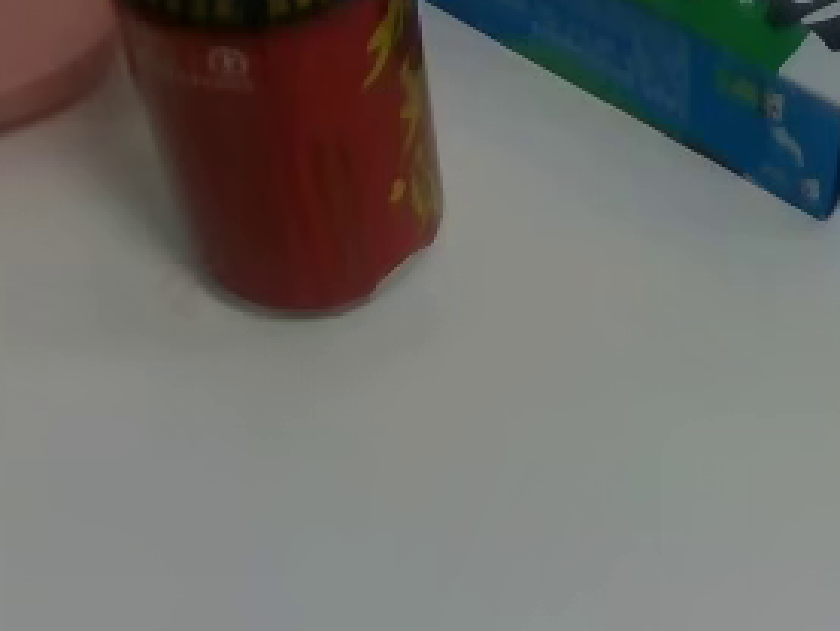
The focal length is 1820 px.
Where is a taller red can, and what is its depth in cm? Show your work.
Pixel: (280, 50)
Endpoints: (138, 88), (417, 4)
Span in pixels = √((417 − 138)² + (88 − 4)²) = 291 px
Physical span ≈ 6.5 cm
Depth = focal length × physical span ÷ span in pixels = 1820 × 6.5 ÷ 291 = 40.7 cm
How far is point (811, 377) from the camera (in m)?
0.453
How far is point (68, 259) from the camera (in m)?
0.477
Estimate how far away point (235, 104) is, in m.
0.402
